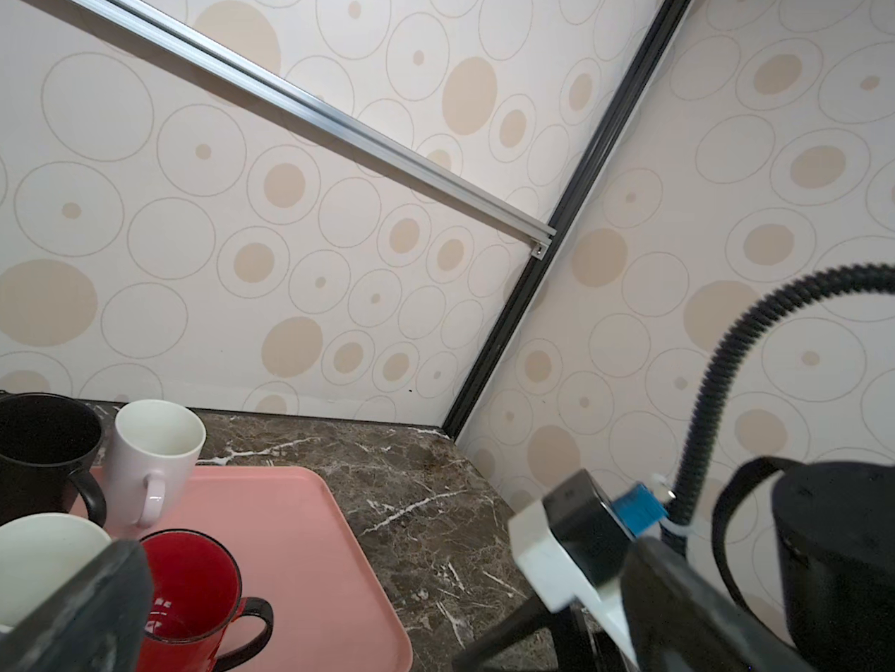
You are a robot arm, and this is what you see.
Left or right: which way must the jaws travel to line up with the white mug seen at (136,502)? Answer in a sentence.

The white mug seen at (136,502) lies to the gripper's left.

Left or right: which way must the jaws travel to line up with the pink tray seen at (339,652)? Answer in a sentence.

The pink tray seen at (339,652) lies to the gripper's left.

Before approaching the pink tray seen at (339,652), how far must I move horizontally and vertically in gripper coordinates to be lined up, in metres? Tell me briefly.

It's 0.040 m to the left and 0.392 m down.

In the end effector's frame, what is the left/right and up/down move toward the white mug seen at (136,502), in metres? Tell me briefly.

Shift 0.218 m to the left and 0.253 m down.

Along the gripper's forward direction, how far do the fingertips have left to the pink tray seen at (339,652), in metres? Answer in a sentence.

The along-axis distance from the fingertips to the pink tray seen at (339,652) works out to 0.194 m.

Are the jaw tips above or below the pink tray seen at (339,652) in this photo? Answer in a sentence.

In the photo, the jaw tips are above the pink tray seen at (339,652).

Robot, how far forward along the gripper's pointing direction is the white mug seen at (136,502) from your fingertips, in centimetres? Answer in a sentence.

The along-axis distance from the fingertips to the white mug seen at (136,502) works out to 23.6 cm.

